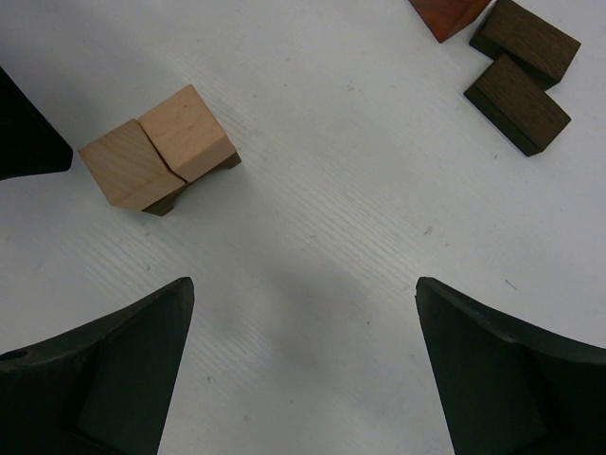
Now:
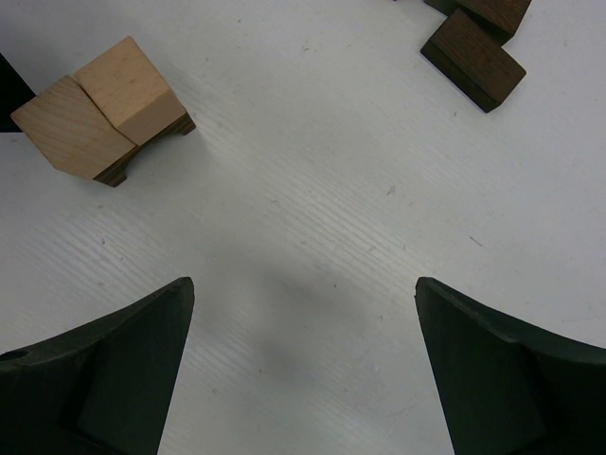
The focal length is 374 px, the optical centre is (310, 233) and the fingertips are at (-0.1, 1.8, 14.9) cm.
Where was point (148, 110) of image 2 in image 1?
[203, 154]
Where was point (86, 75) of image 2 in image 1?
[149, 120]
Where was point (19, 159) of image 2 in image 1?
[76, 184]
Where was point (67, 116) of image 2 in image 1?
[129, 157]
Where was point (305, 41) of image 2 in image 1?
[350, 80]
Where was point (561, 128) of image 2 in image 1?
[605, 175]
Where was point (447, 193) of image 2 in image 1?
[484, 235]
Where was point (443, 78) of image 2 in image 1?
[486, 121]
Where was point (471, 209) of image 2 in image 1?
[507, 252]
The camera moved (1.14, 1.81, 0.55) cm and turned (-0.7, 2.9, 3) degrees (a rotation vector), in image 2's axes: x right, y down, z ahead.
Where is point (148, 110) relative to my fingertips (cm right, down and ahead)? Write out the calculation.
Match in image 1: (203, 154)
Lens distortion: small
With the camera's turn undone = (203, 154) rotated by (0.7, -2.9, -3) degrees = (178, 154)
Shift in y = 154 − 110 = 44 px
Pixels from centre = 154 − 233 = -79 px
Depth = (focal length × move down − pixels from centre × move ahead) / shift = (374 × 1.81 − (-79) × 0.55) / 44 = (676.94 − (-43.45)) / 44 = 720.39 / 44 = 16.4 cm
Right of the camera = (x − centre x) × depth / focal length = (148 − 310) × 16.4 / 374 = -7.1 cm
Down from the camera = (y − centre y) × depth / focal length = (110 − 233) × 16.4 / 374 = -5.4 cm
From the fingertips = (right, down, depth) − fingertips = (-7.1, -5.4, 16.4) − (-0.1, 1.8, 14.9) = (-7.0, -7.2, 1.5) cm
Between the fingers? no
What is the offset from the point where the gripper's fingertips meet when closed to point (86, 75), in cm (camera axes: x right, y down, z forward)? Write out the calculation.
Match in image 1: (149, 120)
Lens distortion: small
With the camera's turn undone = (149, 120) rotated by (0.7, -2.9, -3) degrees = (119, 122)
Shift in y = 122 − 75 = 47 px
Pixels from centre = 122 − 233 = -111 px
Depth = (focal length × move down − pixels from centre × move ahead) / shift = (374 × 1.81 − (-111) × 0.55) / 47 = (676.94 − (-61.05)) / 47 = 737.99 / 47 = 15.7 cm
Right of the camera ≈ -9.6 cm
Down from the camera ≈ -6.7 cm
From the fingertips = (right, down, depth) − fingertips = (-9.6, -6.7, 15.7) − (-0.1, 1.8, 14.9) = (-9.5, -8.5, 0.8) cm
Between the fingers? no
